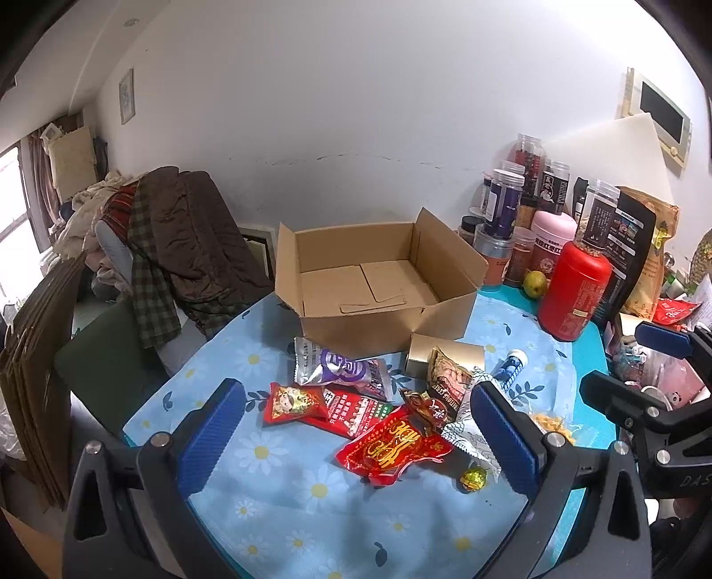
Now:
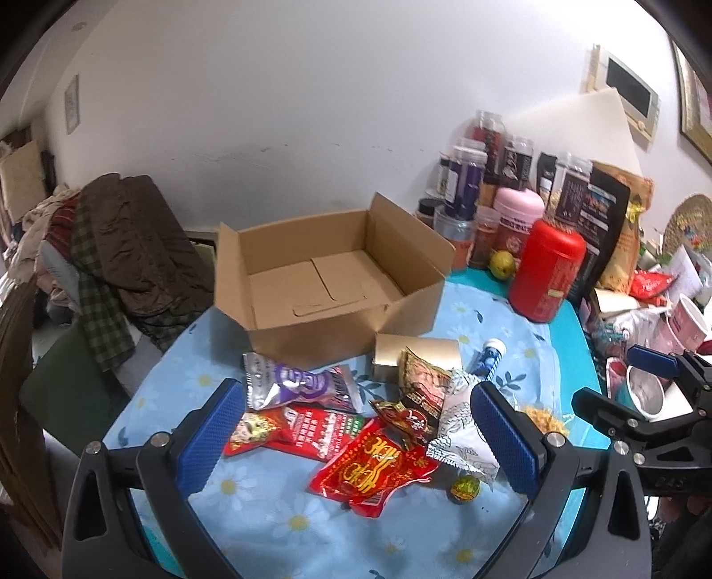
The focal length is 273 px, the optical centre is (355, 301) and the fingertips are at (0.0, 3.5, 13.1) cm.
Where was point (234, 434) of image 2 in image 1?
[277, 405]
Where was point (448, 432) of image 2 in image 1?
[463, 419]
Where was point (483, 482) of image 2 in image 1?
[490, 473]
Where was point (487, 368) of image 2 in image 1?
[507, 374]
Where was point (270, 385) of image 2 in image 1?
[315, 366]
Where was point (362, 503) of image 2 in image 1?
[380, 475]
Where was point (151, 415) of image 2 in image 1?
[199, 384]
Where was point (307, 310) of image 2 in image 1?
[352, 309]
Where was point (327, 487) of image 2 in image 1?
[351, 461]
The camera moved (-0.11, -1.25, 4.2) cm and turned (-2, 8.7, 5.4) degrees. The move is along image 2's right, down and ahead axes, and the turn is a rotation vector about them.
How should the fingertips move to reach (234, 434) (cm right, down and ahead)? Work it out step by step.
Same point in image 1: (277, 405)
Lens distortion: too large to triangulate
Depth ~ 20.5 cm
Right of the camera ~ -10.8 cm
Down from the camera ~ 11.9 cm
Offset = (right, down, depth) - fingertips = (-10.8, 11.9, 20.5) - (0.0, 3.5, 13.1) = (-10.8, 8.4, 7.4) cm
Would the fingertips close on that exact spot? no
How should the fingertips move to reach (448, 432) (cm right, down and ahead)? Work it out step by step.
Same point in image 1: (463, 419)
Lens distortion: noticeable, but triangulation still works here
With the camera's turn undone = (463, 419) rotated by (2, -8.7, -5.4) degrees = (426, 394)
Disparity in y = 394 - 432 = -38 px
Pixels from centre = 394 - 301 = 93 px
Depth = (focal length * move down - pixels from centre * move ahead) / disparity = (273 * (-1.25) - 93 * 4.2) / (-38) = (-341.25 - 390.6) / (-38) = -731.85 / (-38) = 19.3 cm
Right of the camera ~ 7.5 cm
Down from the camera ~ 10.6 cm
Offset = (right, down, depth) - fingertips = (7.5, 10.6, 19.3) - (0.0, 3.5, 13.1) = (7.5, 7.1, 6.2) cm
Would the fingertips close on that exact spot? no
